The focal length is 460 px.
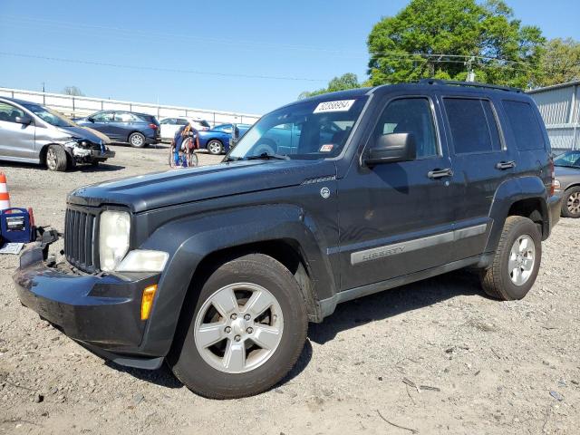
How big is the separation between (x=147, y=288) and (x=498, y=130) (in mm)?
3588

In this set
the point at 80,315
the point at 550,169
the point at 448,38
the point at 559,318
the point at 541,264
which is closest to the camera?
the point at 80,315

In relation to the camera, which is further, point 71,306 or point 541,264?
point 541,264

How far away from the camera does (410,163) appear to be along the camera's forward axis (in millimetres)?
3578

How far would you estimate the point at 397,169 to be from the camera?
3.45 metres

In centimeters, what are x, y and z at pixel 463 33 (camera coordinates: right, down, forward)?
(1513, -1600, 4034)

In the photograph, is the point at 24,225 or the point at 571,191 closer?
the point at 24,225

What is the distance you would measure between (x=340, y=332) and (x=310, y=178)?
1.47 metres

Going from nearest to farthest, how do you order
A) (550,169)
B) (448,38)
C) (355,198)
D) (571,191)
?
(355,198), (550,169), (571,191), (448,38)

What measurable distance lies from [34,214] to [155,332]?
5.95m

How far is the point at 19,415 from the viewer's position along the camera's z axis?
2.58 m

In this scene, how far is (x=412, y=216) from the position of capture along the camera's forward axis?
3537mm

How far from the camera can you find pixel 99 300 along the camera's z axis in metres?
2.41

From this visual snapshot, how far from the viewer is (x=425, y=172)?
363 cm

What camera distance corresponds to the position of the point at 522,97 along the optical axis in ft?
16.0

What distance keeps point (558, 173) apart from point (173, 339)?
33.4 ft

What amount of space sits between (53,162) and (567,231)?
38.6 feet

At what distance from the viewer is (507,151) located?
14.4ft

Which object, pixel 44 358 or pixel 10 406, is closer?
pixel 10 406

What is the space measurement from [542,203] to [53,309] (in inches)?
180

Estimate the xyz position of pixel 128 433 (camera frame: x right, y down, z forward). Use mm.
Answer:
(-864, 1155, 2473)

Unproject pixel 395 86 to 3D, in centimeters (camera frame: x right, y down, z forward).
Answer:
(84, -105, 369)

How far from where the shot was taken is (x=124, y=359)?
2.56m
